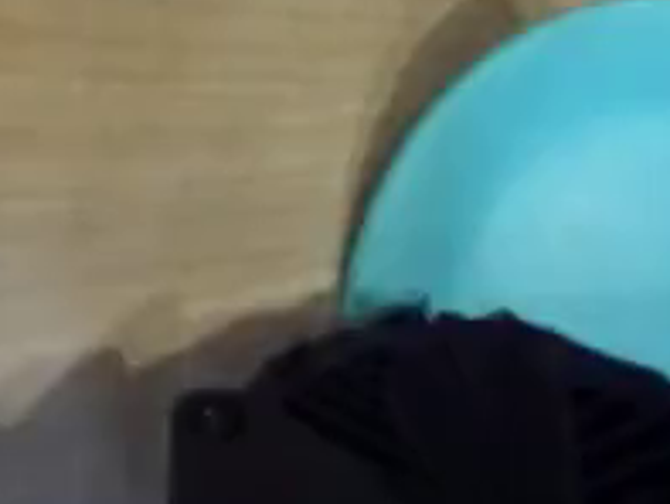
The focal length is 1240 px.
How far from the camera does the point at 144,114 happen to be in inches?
6.48

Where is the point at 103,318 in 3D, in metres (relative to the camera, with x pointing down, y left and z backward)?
(0.009, 0.031, -0.163)

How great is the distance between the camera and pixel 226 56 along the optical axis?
17.6cm

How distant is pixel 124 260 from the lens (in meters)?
0.164

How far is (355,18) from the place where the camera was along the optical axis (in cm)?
19.9

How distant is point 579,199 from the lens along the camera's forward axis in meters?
0.210

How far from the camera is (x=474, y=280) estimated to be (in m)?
0.203

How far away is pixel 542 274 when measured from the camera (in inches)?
8.21

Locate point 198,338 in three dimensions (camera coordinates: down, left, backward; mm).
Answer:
(13, 20, -178)

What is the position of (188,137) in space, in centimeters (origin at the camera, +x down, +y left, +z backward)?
(-1.6, 2.1, -17.2)

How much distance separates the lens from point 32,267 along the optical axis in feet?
0.498

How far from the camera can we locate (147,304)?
0.169 m
